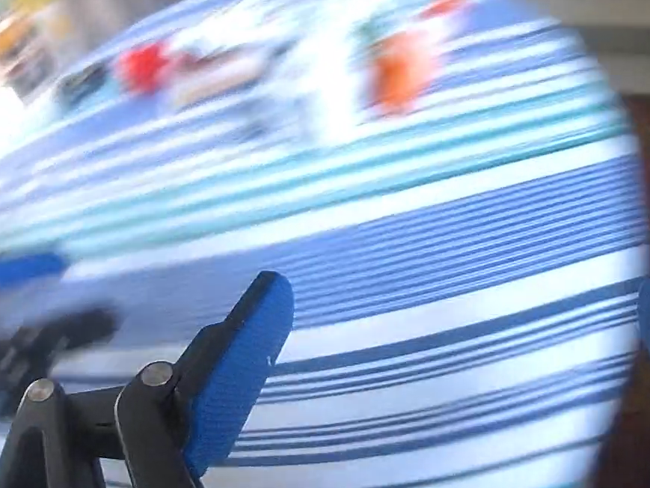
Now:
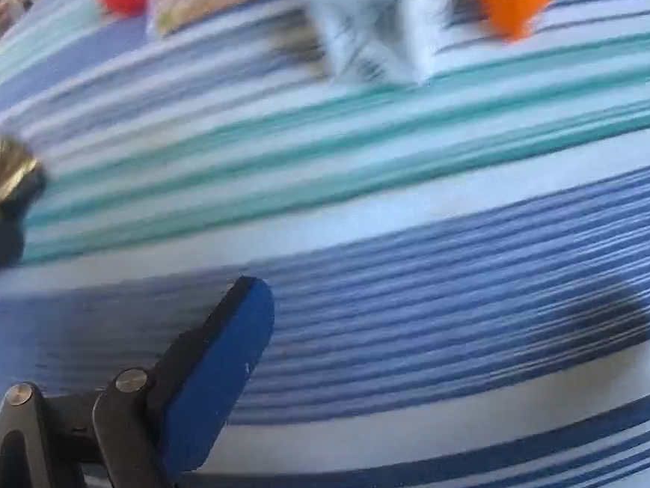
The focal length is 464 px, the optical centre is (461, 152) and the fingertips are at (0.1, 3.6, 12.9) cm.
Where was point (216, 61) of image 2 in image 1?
[207, 132]
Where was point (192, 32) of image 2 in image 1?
[190, 111]
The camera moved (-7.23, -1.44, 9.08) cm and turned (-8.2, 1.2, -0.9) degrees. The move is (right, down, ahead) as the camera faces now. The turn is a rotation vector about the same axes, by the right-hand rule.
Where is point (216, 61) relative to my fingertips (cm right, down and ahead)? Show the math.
Same point in image 1: (207, 132)
Lens distortion: too large to triangulate
Estimated depth ≈ 19.6 cm
Right of the camera ≈ -11.7 cm
Down from the camera ≈ -4.3 cm
From the fingertips = (right, down, depth) - fingertips = (-11.7, -4.3, 19.6) - (0.1, 3.6, 12.9) = (-11.8, -7.9, 6.7) cm
Between the fingers? no
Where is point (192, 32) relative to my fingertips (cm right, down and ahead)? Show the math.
Same point in image 1: (190, 111)
Lens distortion: too large to triangulate
Estimated depth ≈ 21.4 cm
Right of the camera ≈ -14.5 cm
Down from the camera ≈ -6.5 cm
From the fingertips = (right, down, depth) - fingertips = (-14.5, -6.5, 21.4) - (0.1, 3.6, 12.9) = (-14.6, -10.1, 8.5) cm
Between the fingers? no
